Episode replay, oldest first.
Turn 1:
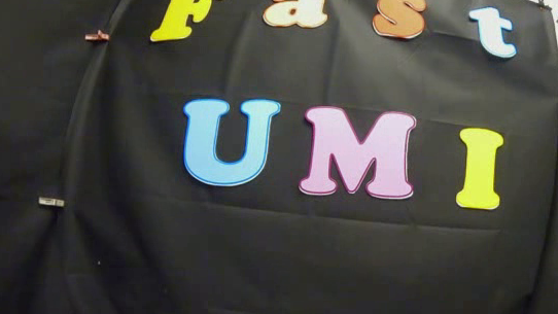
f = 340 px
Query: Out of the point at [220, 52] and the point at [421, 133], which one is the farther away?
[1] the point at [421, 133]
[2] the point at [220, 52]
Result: 2
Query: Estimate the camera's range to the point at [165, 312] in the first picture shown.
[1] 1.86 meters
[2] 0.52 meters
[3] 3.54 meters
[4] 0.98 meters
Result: 4
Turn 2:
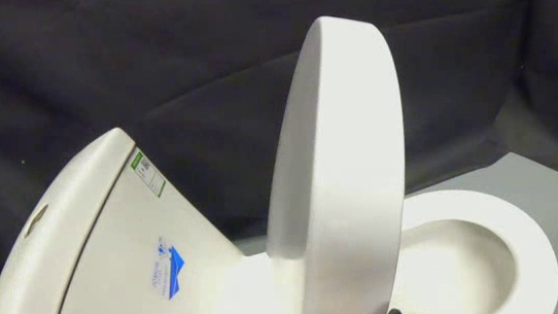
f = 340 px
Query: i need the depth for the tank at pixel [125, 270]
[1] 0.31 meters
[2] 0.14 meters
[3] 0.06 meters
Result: 1
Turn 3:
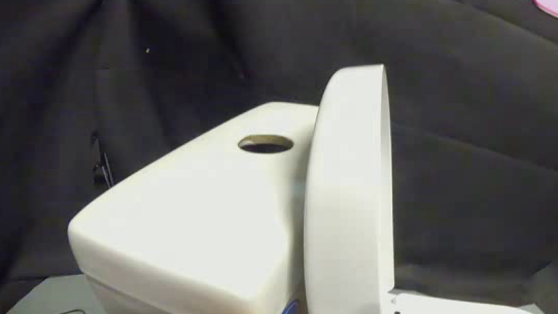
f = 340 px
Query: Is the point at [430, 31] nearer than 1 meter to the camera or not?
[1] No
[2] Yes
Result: 2
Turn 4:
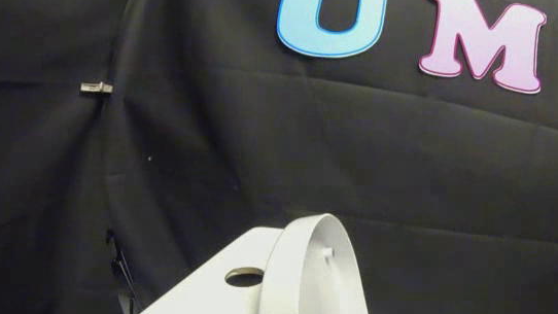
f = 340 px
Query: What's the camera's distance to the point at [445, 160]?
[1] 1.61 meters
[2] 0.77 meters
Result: 2
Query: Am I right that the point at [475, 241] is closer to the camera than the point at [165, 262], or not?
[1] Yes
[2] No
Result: 1
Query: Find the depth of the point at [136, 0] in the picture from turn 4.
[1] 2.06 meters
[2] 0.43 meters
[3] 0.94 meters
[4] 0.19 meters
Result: 3
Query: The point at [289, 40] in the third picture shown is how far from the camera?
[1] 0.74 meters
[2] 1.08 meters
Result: 1
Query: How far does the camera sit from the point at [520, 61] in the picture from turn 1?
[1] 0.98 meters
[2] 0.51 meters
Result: 1
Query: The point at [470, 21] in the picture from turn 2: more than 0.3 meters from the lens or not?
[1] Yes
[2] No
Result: 1
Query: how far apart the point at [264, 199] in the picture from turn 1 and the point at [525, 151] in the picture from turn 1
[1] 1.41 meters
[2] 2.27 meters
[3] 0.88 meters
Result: 3
